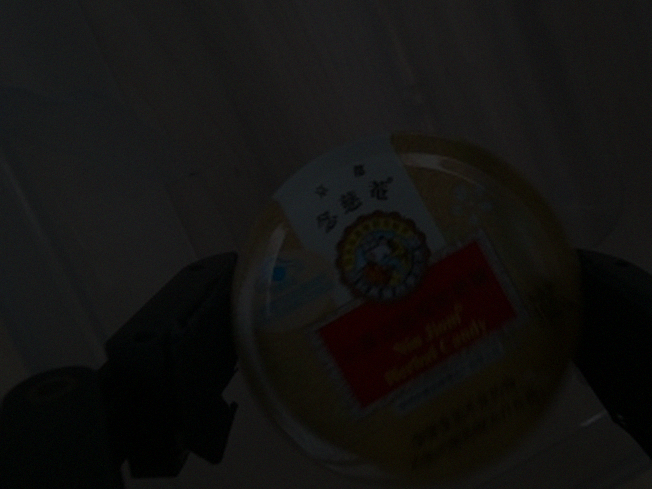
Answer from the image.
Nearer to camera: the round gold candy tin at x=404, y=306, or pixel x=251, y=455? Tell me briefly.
The round gold candy tin at x=404, y=306 is the nearer one.
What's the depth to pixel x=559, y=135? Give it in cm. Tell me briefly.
Its depth is about 17.7 cm.
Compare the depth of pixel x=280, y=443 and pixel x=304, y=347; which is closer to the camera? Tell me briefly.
Pixel x=304, y=347 is closer.
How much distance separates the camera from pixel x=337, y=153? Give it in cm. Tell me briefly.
Pixel x=337, y=153 sits about 7.9 cm away.
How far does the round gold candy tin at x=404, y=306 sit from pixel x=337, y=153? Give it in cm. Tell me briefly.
Somewhere around 3.0 cm.
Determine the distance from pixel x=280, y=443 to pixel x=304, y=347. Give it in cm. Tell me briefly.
approx 11.5 cm
